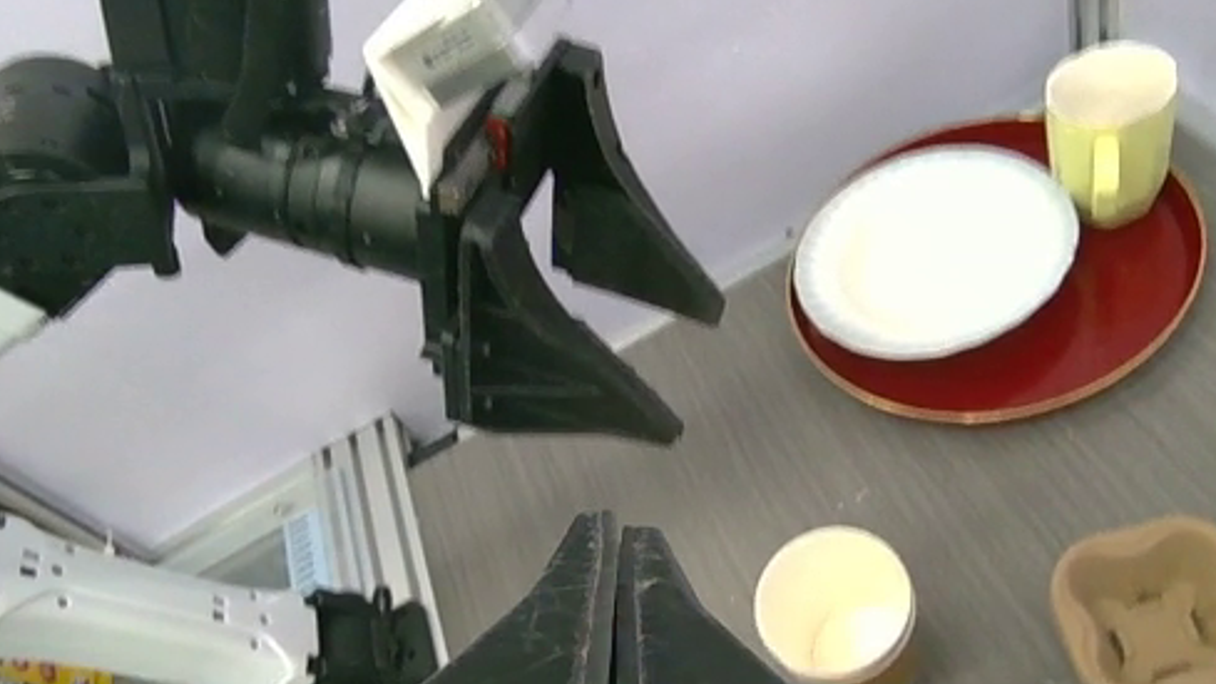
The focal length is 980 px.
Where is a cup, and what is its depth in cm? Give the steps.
Location: (1115, 90)
Edge pixels: (1111, 43), (1111, 227)
Size in the image = 227 - 43 = 184 px
Physical size ≈ 12.8 cm
Distance = focal length * physical size / size in the image = 980 * 12.8 / 184 = 68.2 cm
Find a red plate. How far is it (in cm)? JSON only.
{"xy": [1132, 284], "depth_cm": 69.7}
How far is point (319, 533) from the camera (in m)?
0.872
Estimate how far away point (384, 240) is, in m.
0.350
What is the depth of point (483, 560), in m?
0.793
